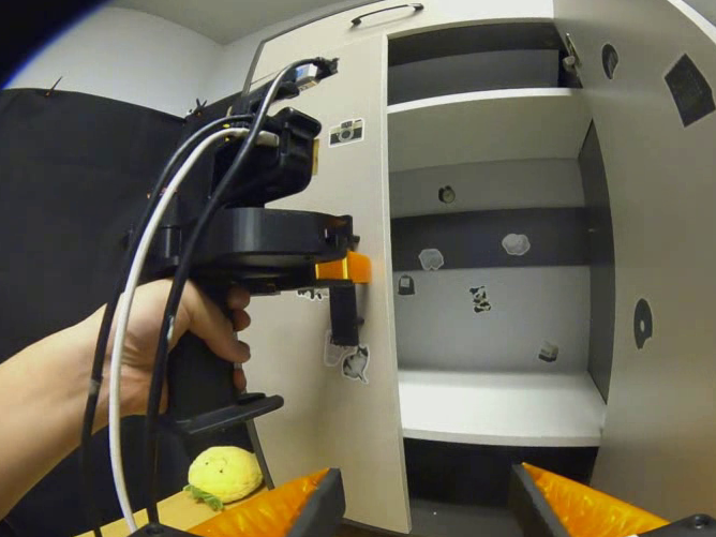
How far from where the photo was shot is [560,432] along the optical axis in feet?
0.909

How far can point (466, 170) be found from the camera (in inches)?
23.55

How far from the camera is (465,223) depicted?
594mm

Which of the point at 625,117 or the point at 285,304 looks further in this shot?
the point at 285,304

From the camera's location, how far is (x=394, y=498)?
0.329m

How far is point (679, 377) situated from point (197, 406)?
275mm

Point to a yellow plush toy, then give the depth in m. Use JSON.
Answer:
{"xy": [225, 473], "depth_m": 0.520}

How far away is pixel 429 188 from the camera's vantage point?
63.1 cm

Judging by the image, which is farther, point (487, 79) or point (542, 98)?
point (487, 79)

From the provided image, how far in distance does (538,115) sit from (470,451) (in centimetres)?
65.3

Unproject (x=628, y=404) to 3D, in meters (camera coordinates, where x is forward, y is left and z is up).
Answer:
(0.193, -0.218, -0.120)

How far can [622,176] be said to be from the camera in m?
0.218

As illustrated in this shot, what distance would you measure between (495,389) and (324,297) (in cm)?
30.6

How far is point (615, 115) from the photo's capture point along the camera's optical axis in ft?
0.661

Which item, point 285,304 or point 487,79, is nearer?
point 285,304

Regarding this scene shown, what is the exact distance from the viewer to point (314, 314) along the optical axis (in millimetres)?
372

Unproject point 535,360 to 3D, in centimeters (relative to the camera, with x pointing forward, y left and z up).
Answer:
(52.1, -30.9, -17.9)

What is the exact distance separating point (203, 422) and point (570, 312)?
1.851ft
